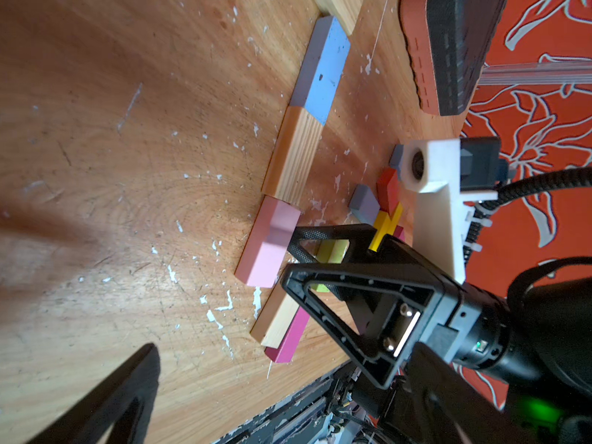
<question>So how far away from us is point (485, 17) in this picture, in millimetres?</question>
<answer>293 mm.</answer>
<question>Check whether the distance from the camera to point (318, 428) exceeds 300 mm. Write 1 for yes and 0 for no.</question>
<answer>1</answer>
<question>Which one is closer up, point (379, 348) or point (84, 225)?</question>
<answer>Point (84, 225).</answer>
<question>Please estimate how far point (413, 388) lies from point (485, 17). Give it in millimetres.</question>
<answer>385 mm.</answer>
<question>What is the true 3D distance from point (84, 225) to point (318, 428), in millimetres?</question>
<answer>475 mm.</answer>
<question>Roughly how far is point (409, 315) from point (77, 282) in the actual scene, in millimetres?</question>
<answer>171 mm.</answer>
